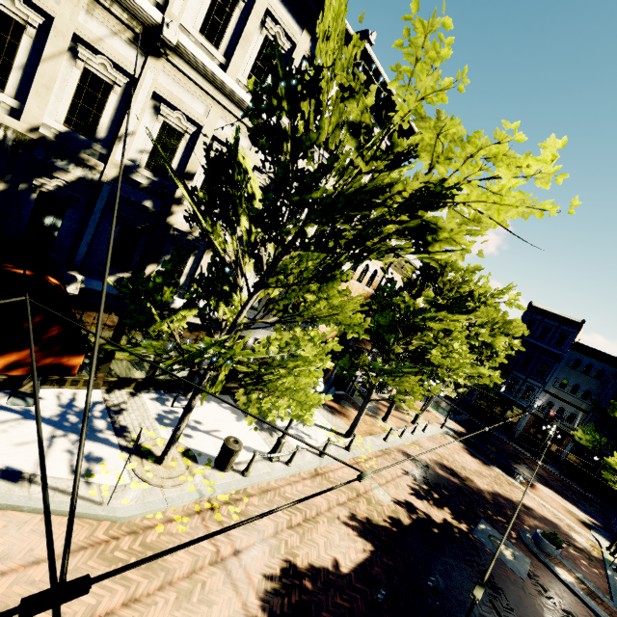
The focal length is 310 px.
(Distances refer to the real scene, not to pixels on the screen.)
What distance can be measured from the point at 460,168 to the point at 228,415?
11.4 m

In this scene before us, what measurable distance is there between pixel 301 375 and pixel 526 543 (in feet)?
48.6

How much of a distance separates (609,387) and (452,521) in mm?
28936

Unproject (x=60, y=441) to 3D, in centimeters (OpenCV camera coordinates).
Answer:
(-632, 338, 786)

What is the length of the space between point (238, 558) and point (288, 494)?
293 cm

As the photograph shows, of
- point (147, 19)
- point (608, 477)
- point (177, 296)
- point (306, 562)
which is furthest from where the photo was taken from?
point (608, 477)

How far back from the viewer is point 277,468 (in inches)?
425

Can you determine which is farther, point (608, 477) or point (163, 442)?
point (608, 477)

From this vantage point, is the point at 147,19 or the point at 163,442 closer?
the point at 147,19

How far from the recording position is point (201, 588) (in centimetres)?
639

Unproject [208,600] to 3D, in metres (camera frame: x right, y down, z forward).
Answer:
(-2.03, 5.92, 6.27)

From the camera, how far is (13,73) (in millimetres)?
6414

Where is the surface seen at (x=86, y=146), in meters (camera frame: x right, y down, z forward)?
(-5.49, -4.01, 7.62)

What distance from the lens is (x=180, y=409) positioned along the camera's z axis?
1133cm

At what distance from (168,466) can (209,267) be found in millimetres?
5819

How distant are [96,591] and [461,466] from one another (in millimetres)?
19800

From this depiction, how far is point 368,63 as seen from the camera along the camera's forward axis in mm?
10703

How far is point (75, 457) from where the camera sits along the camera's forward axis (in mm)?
7637

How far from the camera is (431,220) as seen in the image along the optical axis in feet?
19.2

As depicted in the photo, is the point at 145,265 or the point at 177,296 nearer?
the point at 145,265

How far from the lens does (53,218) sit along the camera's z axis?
7793mm

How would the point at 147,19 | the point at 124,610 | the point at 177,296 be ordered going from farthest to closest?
the point at 177,296 → the point at 147,19 → the point at 124,610

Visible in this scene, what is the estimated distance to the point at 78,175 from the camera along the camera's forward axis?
7613mm
